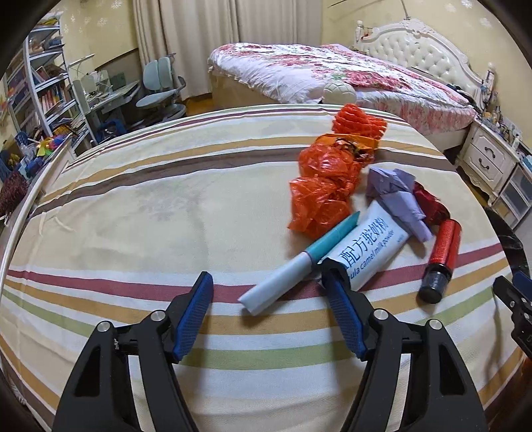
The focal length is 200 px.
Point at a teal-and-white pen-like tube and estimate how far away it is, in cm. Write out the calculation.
Pixel: (287, 276)
Opposite edges: (297, 254), (310, 272)
Apparent span = sqrt((310 - 297)^2 + (272 - 254)^2) = 22 px
Real span ≈ 1.3 cm
Depth = focal length * real span / apparent span = 200 * 1.3 / 22 = 11.8 cm
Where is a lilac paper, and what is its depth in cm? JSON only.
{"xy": [392, 186], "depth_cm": 13.5}
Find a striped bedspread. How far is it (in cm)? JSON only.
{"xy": [161, 204], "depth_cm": 17.2}
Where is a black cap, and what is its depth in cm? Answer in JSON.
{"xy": [435, 282], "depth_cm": 9.4}
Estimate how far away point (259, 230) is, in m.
0.149
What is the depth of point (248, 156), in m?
0.210
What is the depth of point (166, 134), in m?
0.276
